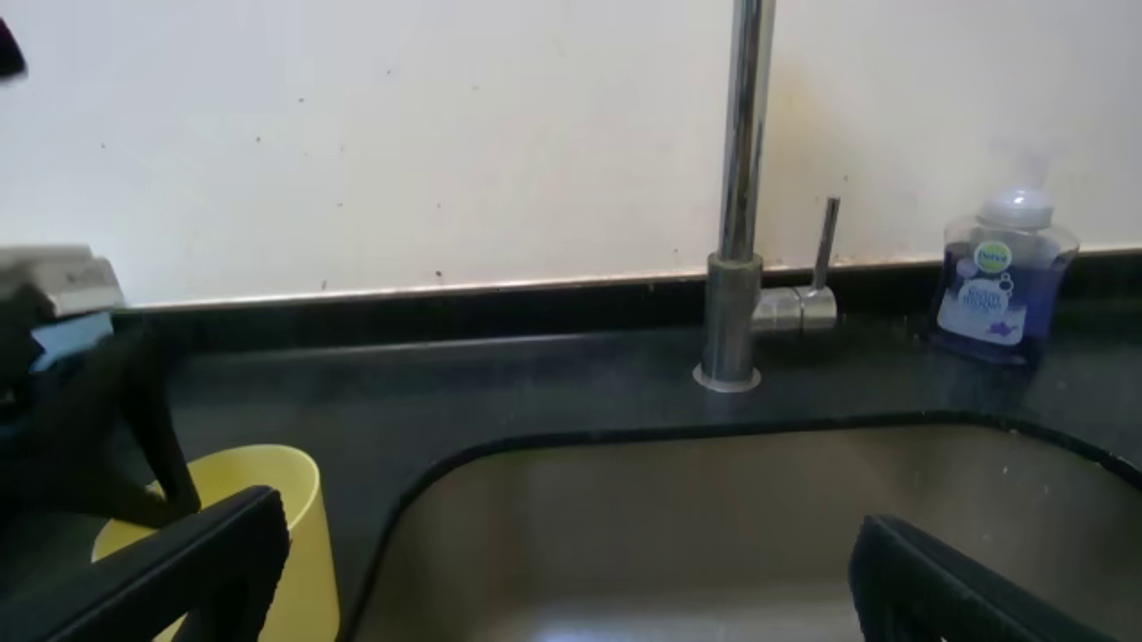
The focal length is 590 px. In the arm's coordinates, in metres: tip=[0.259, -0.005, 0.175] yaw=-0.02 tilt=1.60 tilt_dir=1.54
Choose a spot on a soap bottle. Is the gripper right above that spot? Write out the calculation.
Soap bottle: at (1003, 277)
Where the gripper would land: below the image
Gap right in the image: about 0.294 m
Gap up in the image: about 0.315 m
Image right, in the arm's axes = (cos(yaw), sin(yaw)) = (cos(-0.02), sin(-0.02)) = (1.000, -0.020)
Image up, in the arm's axes = (-sin(yaw), cos(yaw)) = (0.020, 1.000)
Move = gap right * image right + gap up * image up = 0.294 * (1.000, -0.020) + 0.315 * (0.020, 1.000) = (0.300, 0.309) m
New position = tip + move = (0.259, -0.005) + (0.300, 0.309) = (0.559, 0.304) m
Distance to move = sqrt(0.300^2 + 0.309^2) = 0.431 m
Lined up (within 0.02 m)? 0.431 >= 0.02, so no
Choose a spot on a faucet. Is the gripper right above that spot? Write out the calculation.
Faucet: at (732, 213)
Where the gripper would land: below the image
Gap right in the image: about 0.098 m
Gap up in the image: about 0.302 m
Image right, in the arm's axes = (cos(yaw), sin(yaw)) = (cos(-0.02), sin(-0.02)) = (1.000, -0.020)
Image up, in the arm's axes = (-sin(yaw), cos(yaw)) = (0.020, 1.000)
Move = gap right * image right + gap up * image up = 0.098 * (1.000, -0.020) + 0.302 * (0.020, 1.000) = (0.104, 0.300) m
New position = tip + move = (0.259, -0.005) + (0.104, 0.300) = (0.363, 0.295) m
Distance to move = sqrt(0.104^2 + 0.300^2) = 0.318 m
Lined up (within 0.02 m)? 0.318 >= 0.02, so no
